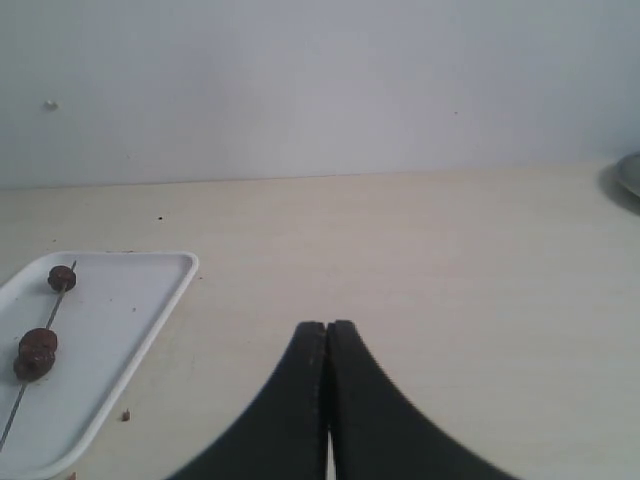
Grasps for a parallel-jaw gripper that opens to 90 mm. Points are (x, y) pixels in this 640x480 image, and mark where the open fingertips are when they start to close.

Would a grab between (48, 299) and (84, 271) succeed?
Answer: Yes

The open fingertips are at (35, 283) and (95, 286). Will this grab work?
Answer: Yes

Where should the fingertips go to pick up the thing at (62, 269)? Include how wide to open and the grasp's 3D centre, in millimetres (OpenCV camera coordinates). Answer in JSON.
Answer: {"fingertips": [[39, 294], [88, 276]], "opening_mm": 45, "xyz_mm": [-251, 64, 492]}

